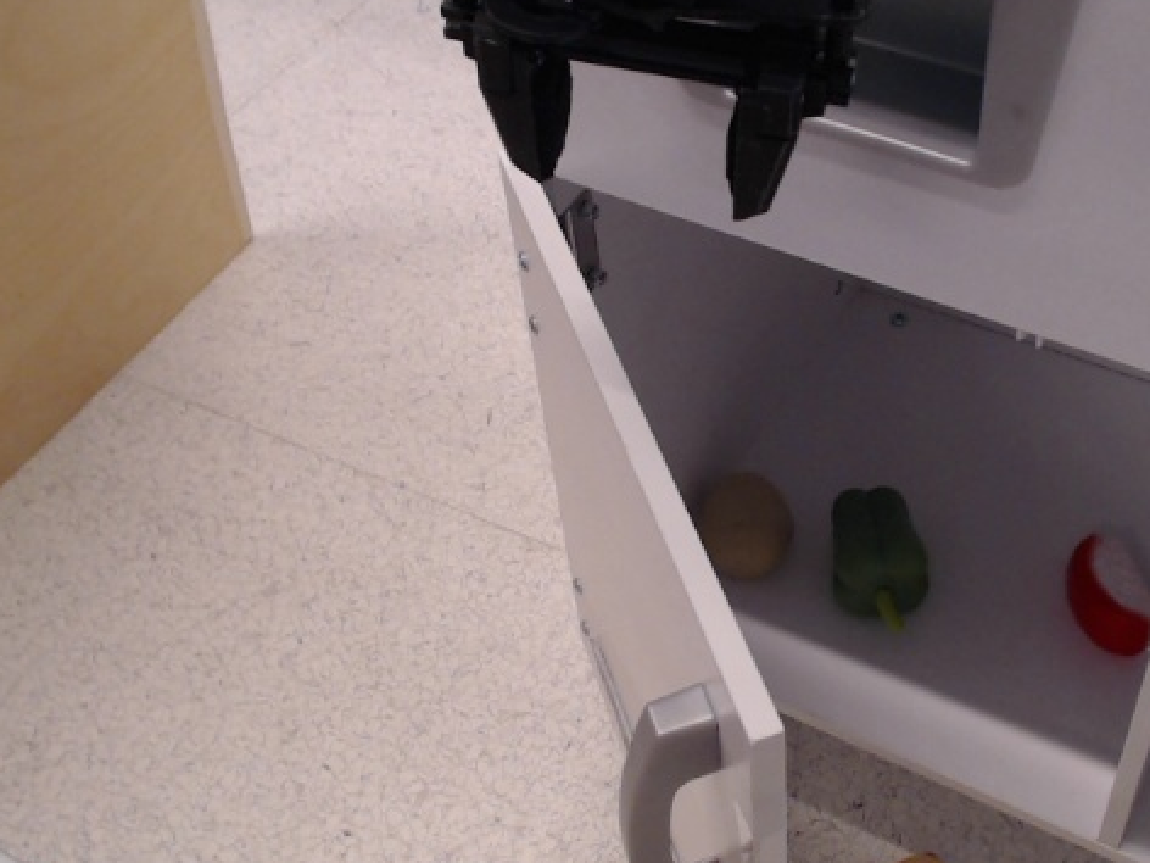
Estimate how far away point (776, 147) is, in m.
0.357
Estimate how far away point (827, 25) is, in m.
0.334
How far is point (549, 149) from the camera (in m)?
0.388
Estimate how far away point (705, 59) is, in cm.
35.2
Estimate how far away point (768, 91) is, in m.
0.343
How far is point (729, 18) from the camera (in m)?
0.334
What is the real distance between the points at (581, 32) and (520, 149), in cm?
3.9
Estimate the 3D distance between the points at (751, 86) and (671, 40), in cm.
2.4
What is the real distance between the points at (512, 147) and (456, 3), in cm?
3.9
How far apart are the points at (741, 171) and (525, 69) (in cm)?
5.8
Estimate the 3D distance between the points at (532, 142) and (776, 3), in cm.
7.7
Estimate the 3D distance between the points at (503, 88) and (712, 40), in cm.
5.3
